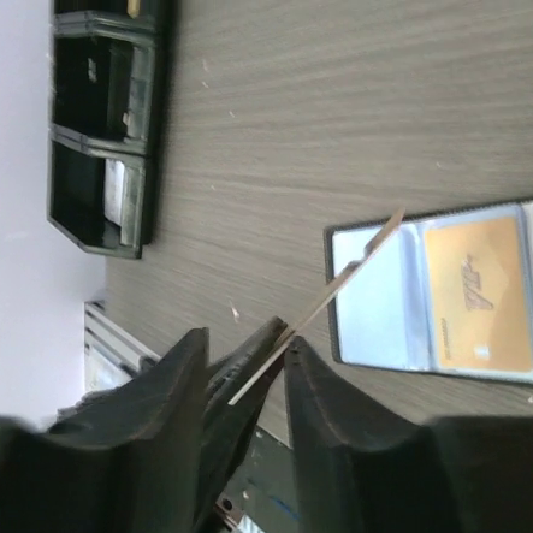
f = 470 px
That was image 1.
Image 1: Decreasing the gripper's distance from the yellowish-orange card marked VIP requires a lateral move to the right.
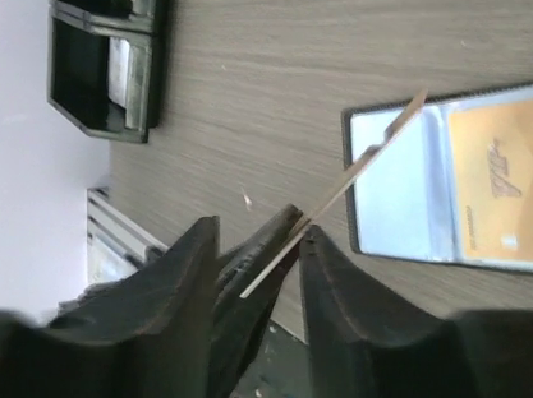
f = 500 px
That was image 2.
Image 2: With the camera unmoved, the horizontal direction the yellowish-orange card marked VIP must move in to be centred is left.
